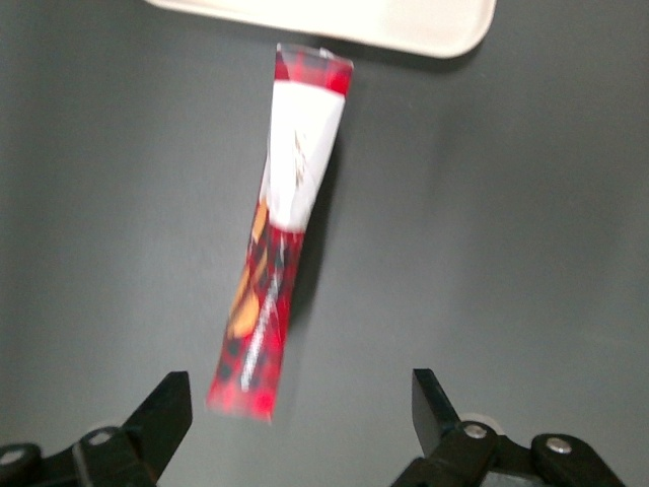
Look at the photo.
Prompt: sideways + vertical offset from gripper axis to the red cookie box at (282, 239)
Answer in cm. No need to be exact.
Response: The gripper should go 1 cm to the left and 5 cm up.

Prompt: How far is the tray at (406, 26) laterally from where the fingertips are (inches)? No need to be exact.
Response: 3 in to the right, more or less.

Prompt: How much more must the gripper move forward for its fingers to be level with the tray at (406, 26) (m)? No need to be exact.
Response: 0.16 m.

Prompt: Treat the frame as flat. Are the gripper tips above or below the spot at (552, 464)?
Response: The gripper tips appear above the spot at (552, 464) in the frame.

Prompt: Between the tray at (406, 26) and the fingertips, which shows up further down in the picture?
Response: In the picture, the fingertips appear further down.

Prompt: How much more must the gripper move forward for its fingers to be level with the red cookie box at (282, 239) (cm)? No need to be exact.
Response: Approx. 5 cm.

